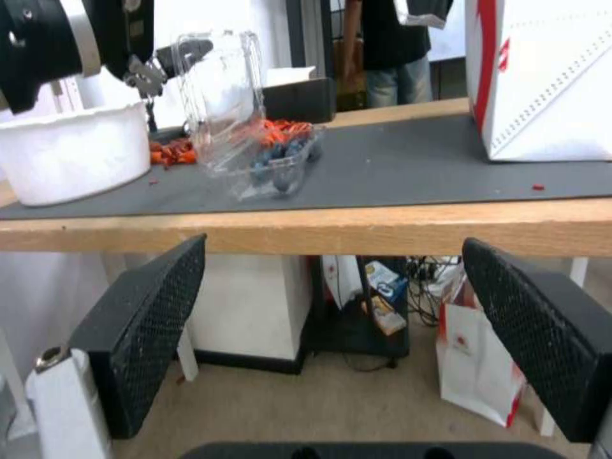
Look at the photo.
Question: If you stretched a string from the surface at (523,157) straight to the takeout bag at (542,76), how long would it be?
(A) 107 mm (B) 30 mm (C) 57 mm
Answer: (C) 57 mm

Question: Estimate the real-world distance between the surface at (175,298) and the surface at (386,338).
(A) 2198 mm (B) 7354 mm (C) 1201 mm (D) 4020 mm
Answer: (C) 1201 mm

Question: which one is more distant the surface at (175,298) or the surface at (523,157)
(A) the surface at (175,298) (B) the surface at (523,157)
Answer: (B) the surface at (523,157)

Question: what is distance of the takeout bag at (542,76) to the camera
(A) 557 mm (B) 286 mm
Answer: (B) 286 mm

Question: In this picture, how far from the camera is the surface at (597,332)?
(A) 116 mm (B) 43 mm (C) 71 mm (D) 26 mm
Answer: (C) 71 mm

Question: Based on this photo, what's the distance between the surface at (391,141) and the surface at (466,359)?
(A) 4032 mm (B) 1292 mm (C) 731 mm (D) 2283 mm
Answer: (C) 731 mm

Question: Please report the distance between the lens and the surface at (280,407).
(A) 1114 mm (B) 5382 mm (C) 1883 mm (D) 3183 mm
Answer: (A) 1114 mm

